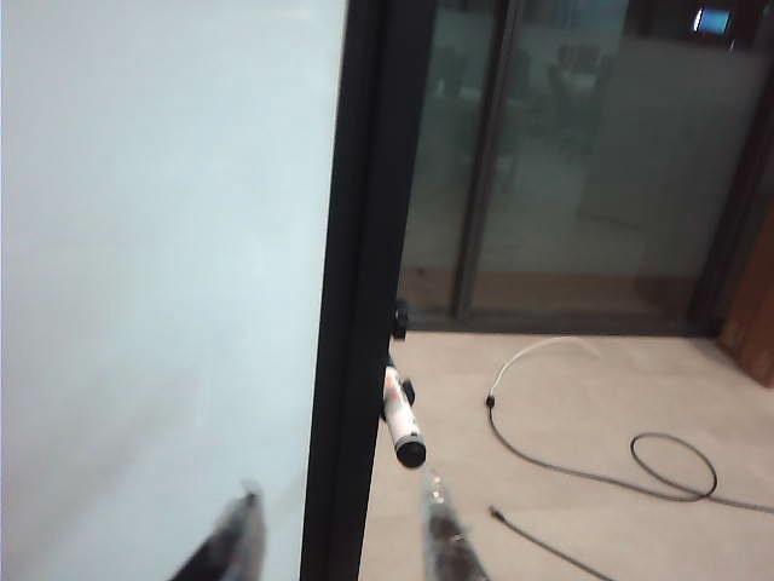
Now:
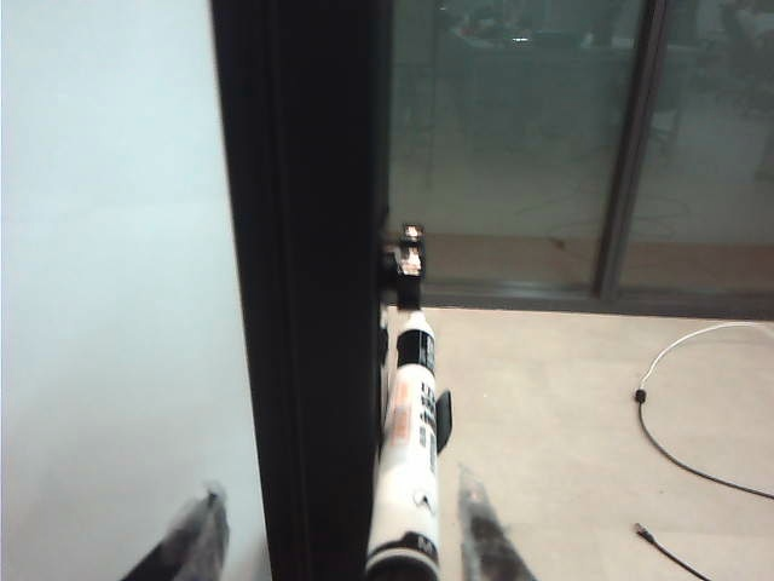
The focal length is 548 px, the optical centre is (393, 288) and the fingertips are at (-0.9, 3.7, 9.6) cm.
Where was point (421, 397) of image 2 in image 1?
[397, 381]
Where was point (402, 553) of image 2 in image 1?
[412, 440]
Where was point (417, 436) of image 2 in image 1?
[401, 397]
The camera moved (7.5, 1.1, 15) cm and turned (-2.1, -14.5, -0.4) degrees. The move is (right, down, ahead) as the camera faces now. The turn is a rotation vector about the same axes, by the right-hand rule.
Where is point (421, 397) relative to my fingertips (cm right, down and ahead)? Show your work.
Match in image 1: (397, 381)
Lens distortion: small
Corrected for the turn = (397, 381) rotated by (2.1, 14.5, 0.4) degrees = (538, 364)
Parallax in x = 538 - 421 = 117 px
Pixels from centre = 538 - 393 = 145 px
Depth = (focal length · move right - pixels from centre · move ahead) / parallax = (548 · 7.5 - 145 · 15) / 117 = (4110 - 2175) / 117 = 1935 / 117 = 16.5 cm
Right of the camera = (x - centre x) · depth / focal length = (421 - 393) · 16.5 / 548 = 0.8 cm
Down from the camera = (y - centre y) · depth / focal length = (397 - 288) · 16.5 / 548 = 3.3 cm
Offset = (right, down, depth) - fingertips = (0.8, 3.3, 16.5) - (-0.9, 3.7, 9.6) = (1.7, -0.4, 6.9) cm
If I closed now, would that point be between the fingertips? no
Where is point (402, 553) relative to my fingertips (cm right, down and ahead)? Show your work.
Match in image 1: (412, 440)
Lens distortion: small
Corrected for the turn = (412, 440) rotated by (2.1, 14.5, 0.4) degrees = (553, 425)
Parallax in x = 553 - 402 = 151 px
Pixels from centre = 553 - 393 = 160 px
Depth = (focal length · move right - pixels from centre · move ahead) / parallax = (548 · 7.5 - 160 · 15) / 151 = (4110 - 2400) / 151 = 1710 / 151 = 11.3 cm
Right of the camera = (x - centre x) · depth / focal length = (402 - 393) · 11.3 / 548 = 0.2 cm
Down from the camera = (y - centre y) · depth / focal length = (553 - 288) · 11.3 / 548 = 5.5 cm
Offset = (right, down, depth) - fingertips = (0.2, 5.5, 11.3) - (-0.9, 3.7, 9.6) = (1.1, 1.8, 1.7) cm
If I closed now, would that point be between the fingertips? no
